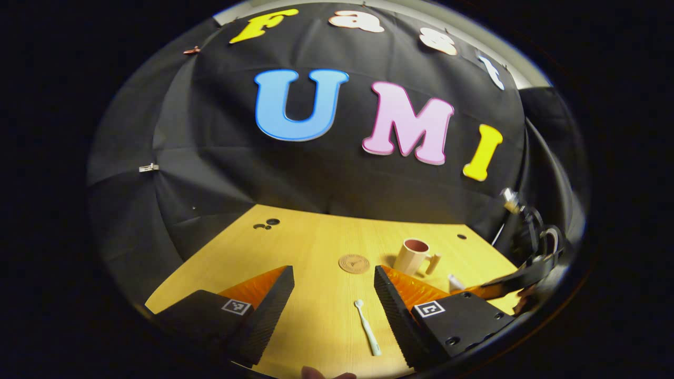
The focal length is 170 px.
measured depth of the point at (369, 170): 24.5 in
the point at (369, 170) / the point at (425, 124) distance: 12.0 in
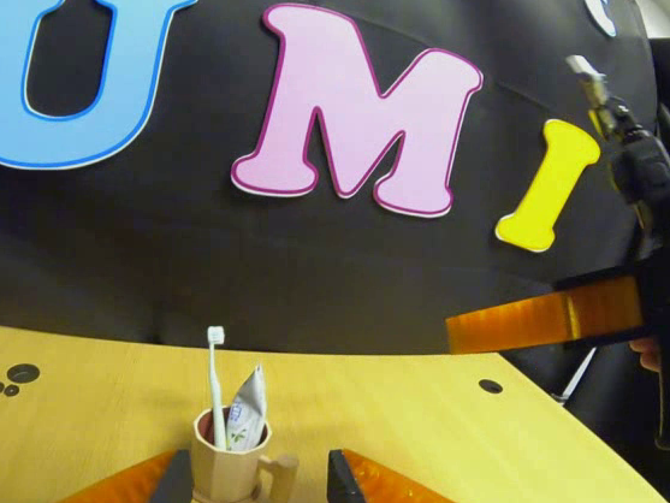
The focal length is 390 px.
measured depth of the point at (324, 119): 19.3 in
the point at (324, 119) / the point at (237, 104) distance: 4.6 in
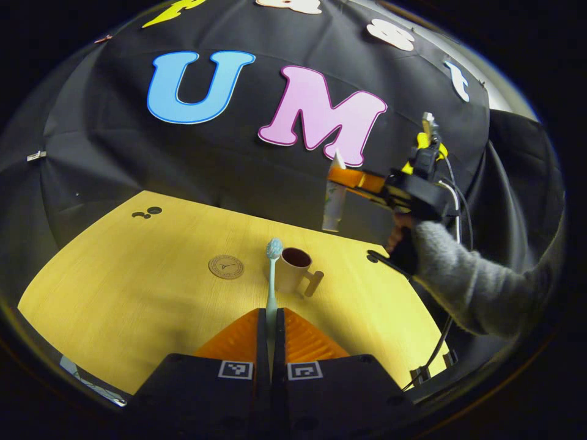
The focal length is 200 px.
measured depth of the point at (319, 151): 23.1 in
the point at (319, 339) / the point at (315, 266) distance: 20.5 in
